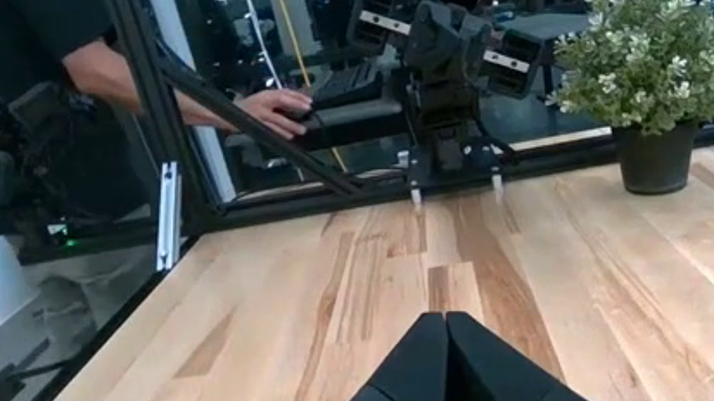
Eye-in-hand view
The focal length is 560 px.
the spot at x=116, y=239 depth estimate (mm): 798
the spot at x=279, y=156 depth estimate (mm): 751
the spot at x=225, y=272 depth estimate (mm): 645
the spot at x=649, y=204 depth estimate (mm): 568
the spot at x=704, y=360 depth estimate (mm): 332
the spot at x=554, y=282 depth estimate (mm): 464
